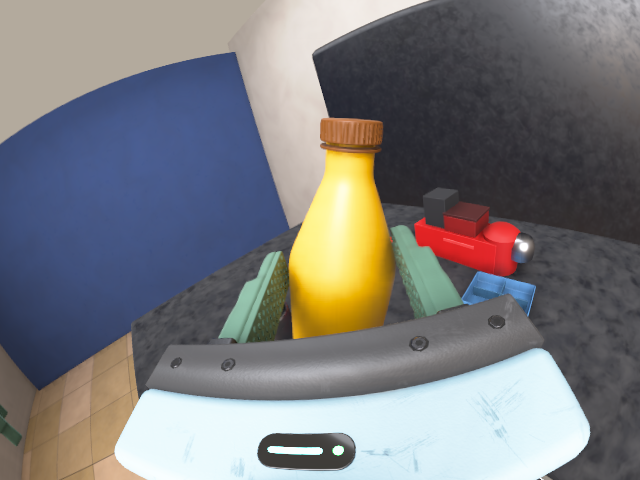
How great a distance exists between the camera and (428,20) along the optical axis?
0.741m

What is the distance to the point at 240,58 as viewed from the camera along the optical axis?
7.461ft

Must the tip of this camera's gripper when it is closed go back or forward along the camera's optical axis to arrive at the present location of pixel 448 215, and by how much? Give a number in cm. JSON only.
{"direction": "forward", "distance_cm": 47.3}

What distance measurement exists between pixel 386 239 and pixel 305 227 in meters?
0.042

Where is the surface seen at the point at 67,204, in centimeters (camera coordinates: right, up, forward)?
(-233.3, 32.8, 153.0)

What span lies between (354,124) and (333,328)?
10.3cm

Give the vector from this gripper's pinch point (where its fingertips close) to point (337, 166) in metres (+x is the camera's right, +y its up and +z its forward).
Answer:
(-0.003, 0.042, -0.038)

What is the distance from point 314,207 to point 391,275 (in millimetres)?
55

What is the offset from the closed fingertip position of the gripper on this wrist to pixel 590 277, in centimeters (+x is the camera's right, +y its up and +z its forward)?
(69.4, -9.0, 24.2)

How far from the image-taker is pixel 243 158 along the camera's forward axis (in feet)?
8.723

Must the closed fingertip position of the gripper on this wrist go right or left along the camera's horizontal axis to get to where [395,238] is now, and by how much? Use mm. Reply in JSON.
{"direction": "right", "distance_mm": 28}

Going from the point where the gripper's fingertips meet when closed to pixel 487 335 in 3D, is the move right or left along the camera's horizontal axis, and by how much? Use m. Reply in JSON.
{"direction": "right", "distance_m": 0.028}

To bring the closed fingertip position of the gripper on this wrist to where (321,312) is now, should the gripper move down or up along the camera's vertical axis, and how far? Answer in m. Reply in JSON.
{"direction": "down", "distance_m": 0.030}

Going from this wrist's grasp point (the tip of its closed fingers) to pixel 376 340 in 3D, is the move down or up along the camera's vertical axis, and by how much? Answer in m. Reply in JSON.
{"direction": "down", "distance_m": 0.017}

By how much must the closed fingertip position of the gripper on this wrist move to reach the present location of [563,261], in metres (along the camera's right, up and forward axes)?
(0.672, -0.052, 0.334)

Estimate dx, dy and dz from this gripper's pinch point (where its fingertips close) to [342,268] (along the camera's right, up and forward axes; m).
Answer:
(0.000, -0.005, -0.032)

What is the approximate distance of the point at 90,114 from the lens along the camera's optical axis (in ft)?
4.919

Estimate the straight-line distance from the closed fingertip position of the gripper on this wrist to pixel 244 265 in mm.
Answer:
914

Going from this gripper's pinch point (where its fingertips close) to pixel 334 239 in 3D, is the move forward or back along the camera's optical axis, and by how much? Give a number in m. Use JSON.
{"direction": "back", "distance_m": 0.032}

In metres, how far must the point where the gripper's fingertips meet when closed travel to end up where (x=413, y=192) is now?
1.274
